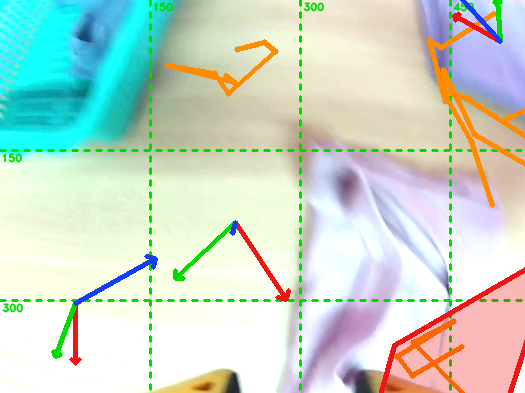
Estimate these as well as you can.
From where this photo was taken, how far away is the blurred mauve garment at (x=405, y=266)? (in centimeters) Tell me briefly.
Approximately 26.1 centimeters.
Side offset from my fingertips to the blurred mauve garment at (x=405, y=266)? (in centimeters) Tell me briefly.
Around 9.0 centimeters to the right.
